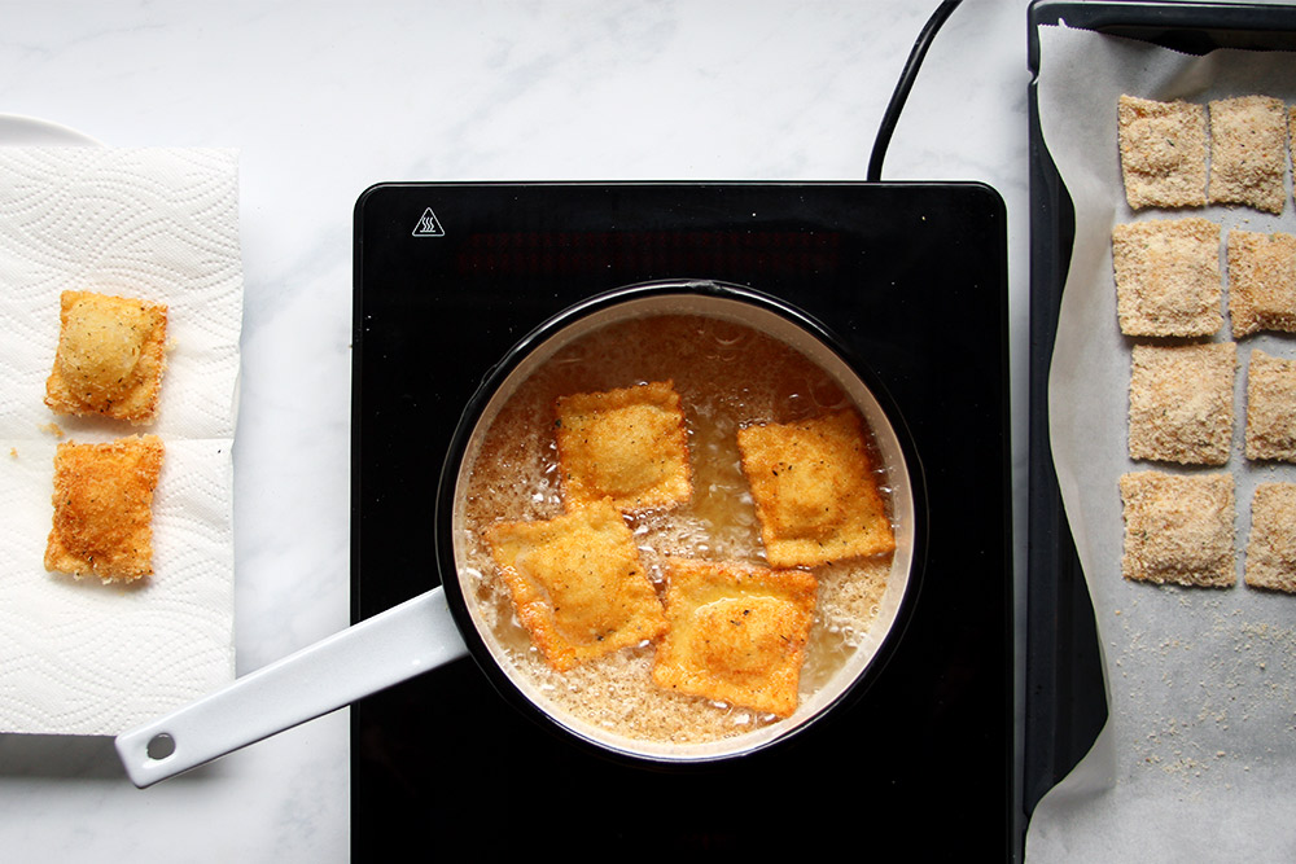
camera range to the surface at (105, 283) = 69.6 centimeters
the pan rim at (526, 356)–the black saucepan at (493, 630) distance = 11.5 centimeters
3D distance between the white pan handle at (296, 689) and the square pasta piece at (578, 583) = 11.8 centimeters
